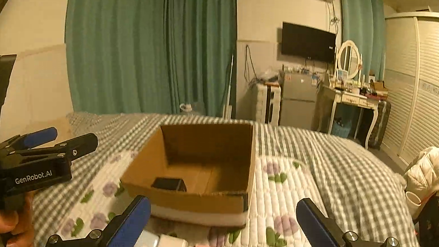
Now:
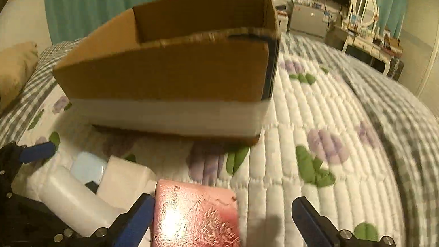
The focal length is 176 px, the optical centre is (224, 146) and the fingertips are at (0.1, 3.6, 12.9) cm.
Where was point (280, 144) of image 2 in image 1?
[257, 227]
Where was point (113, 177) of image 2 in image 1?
[165, 244]
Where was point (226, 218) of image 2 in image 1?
out of view
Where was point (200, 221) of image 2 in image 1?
out of view
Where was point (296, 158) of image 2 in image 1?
[266, 234]
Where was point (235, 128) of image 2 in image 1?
[232, 222]
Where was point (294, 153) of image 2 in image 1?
[264, 232]
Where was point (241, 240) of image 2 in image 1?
out of view
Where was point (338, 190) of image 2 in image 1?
out of view
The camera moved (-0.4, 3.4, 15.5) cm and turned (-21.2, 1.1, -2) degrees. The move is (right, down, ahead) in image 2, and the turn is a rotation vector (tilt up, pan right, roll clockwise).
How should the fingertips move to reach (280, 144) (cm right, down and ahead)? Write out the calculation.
Match in image 1: (257, 227)
Lens distortion: too large to triangulate
Estimated depth ≈ 16.1 cm
Right of the camera ≈ 5.3 cm
Down from the camera ≈ -0.2 cm
From the fingertips = (right, down, depth) − fingertips = (5.3, -0.2, 16.1) − (0.1, 3.6, 12.9) = (5.2, -3.8, 3.2) cm
Would the fingertips close on that exact spot? no
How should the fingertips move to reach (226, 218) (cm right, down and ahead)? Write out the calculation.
Match in image 1: out of view, so can't triangulate
Estimated depth ≈ 11.7 cm
Right of the camera ≈ 0.2 cm
Down from the camera ≈ 5.1 cm
From the fingertips = (right, down, depth) − fingertips = (0.2, 5.1, 11.7) − (0.1, 3.6, 12.9) = (0.1, 1.5, -1.2) cm
Would the fingertips close on that exact spot? maybe
